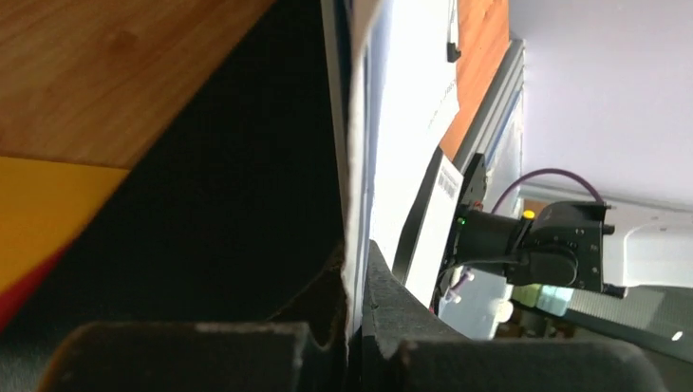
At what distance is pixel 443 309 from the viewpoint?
483mm

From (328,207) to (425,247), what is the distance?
130mm

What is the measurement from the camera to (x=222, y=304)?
0.166 meters

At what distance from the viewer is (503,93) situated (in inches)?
20.68

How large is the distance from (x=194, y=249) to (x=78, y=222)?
40mm

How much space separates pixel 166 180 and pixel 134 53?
0.041 m

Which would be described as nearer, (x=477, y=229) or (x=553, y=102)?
(x=477, y=229)

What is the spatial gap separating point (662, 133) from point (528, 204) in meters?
0.233

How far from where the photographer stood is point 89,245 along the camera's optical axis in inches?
4.79

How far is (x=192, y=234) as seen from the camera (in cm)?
15.1

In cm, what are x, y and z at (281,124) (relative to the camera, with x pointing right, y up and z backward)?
(-2.8, 3.1, -17.9)

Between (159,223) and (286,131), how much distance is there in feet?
0.220

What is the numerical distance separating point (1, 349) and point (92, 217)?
0.129ft

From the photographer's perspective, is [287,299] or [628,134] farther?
[628,134]

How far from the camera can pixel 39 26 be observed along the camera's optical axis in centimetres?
10.6

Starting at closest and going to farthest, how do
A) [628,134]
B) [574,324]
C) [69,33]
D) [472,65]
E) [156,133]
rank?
[69,33], [156,133], [472,65], [628,134], [574,324]

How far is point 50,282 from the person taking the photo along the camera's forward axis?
0.116 m

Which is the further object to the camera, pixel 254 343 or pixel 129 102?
pixel 129 102

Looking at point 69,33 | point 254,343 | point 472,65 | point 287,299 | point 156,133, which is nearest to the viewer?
point 254,343

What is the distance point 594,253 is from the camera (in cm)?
34.5

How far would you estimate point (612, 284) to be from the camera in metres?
0.347

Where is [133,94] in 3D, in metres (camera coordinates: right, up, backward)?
(-0.067, 0.032, -0.130)

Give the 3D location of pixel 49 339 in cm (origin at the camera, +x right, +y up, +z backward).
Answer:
(-8.2, -4.0, -11.5)
